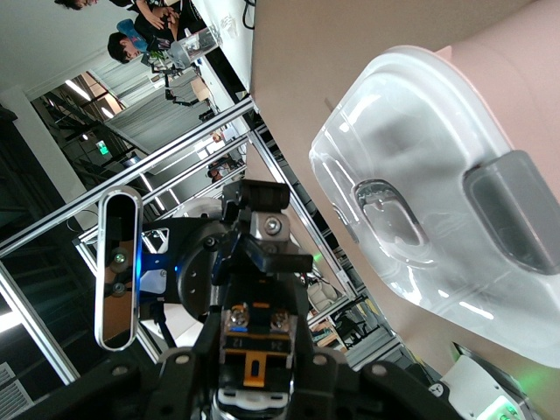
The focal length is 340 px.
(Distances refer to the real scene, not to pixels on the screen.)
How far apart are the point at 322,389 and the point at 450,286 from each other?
22.4 centimetres

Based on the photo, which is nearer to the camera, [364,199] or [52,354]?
[364,199]

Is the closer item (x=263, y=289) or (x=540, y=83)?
(x=263, y=289)

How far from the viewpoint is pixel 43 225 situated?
1.39 m

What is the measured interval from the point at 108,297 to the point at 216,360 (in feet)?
0.55

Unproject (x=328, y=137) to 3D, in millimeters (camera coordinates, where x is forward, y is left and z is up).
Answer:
(358, -49, 78)

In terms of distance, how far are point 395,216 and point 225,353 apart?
0.23 metres

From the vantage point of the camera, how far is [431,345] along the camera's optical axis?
3.414ft

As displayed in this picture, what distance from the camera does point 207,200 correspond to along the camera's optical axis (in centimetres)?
37.8

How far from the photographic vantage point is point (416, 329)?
1103mm

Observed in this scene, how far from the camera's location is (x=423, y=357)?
1227 mm

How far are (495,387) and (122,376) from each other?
2.676 ft

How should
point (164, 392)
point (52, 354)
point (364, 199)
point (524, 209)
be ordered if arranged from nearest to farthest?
point (164, 392), point (524, 209), point (364, 199), point (52, 354)

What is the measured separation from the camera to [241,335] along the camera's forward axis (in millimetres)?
125

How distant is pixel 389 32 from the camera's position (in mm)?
415

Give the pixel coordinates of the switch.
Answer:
(255,351)

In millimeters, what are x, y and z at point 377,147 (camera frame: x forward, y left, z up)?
(268, -76, 51)

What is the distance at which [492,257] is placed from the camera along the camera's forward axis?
20.8 centimetres
